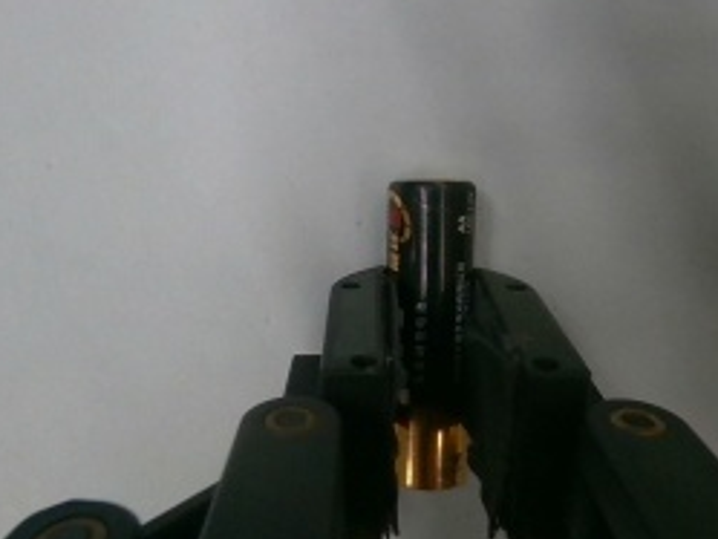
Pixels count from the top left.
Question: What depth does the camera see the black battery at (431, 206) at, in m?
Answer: Looks like 0.086 m.

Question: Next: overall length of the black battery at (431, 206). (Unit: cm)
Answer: My estimate is 3.2 cm.

